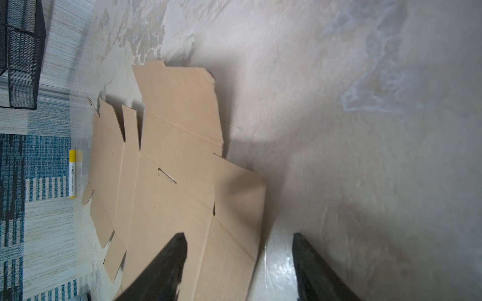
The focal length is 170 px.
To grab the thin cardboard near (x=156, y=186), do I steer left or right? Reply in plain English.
The lateral correction needed for the thin cardboard near (x=156, y=186) is to the left.
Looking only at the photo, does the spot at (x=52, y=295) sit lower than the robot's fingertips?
Yes.
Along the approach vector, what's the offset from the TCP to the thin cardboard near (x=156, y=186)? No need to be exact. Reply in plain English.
In the gripper's forward direction, the gap from the tips to the thin cardboard near (x=156, y=186) measures 4 inches.
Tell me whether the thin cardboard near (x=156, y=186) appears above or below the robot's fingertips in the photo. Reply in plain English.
In the photo, the thin cardboard near (x=156, y=186) is above the robot's fingertips.
